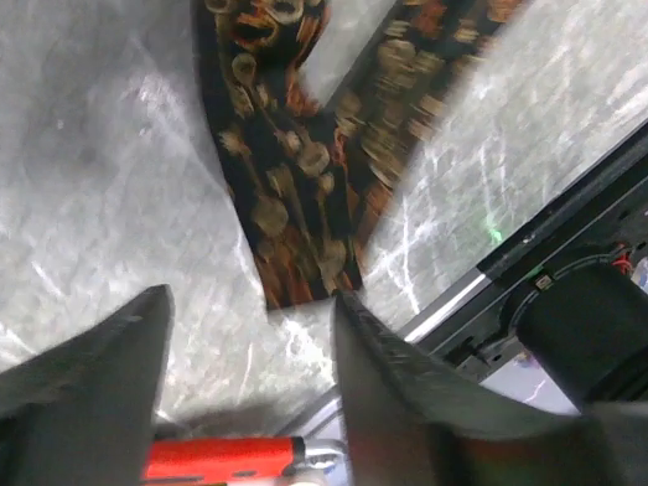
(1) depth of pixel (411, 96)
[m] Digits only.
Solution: 0.179
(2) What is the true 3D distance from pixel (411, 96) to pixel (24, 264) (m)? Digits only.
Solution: 0.143
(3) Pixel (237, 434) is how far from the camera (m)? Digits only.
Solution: 0.300
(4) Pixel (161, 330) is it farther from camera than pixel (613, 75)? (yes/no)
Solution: no
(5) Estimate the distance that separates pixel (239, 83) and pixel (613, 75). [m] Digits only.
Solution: 0.167
